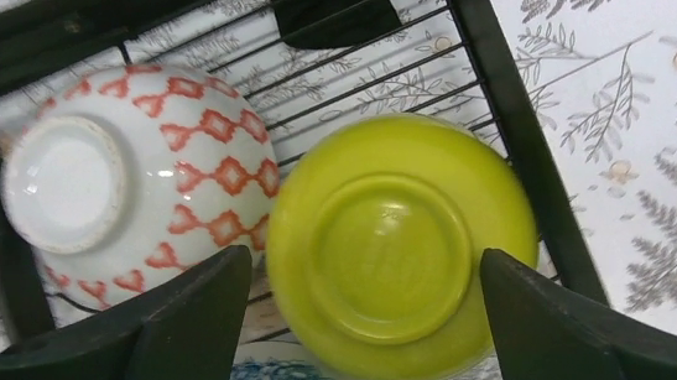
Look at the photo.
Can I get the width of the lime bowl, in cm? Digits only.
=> 7.7
